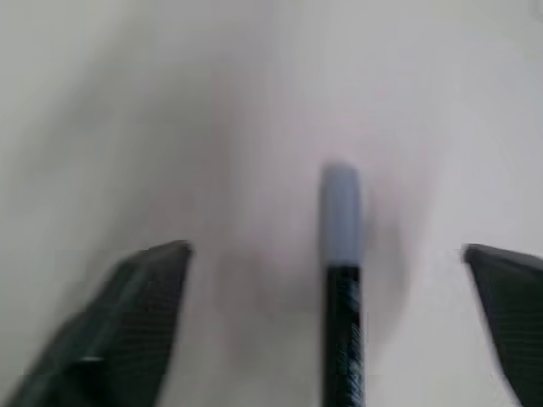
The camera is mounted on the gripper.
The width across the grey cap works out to 1.3 centimetres.
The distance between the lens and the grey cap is 12.0 centimetres.
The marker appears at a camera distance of 10.1 centimetres.
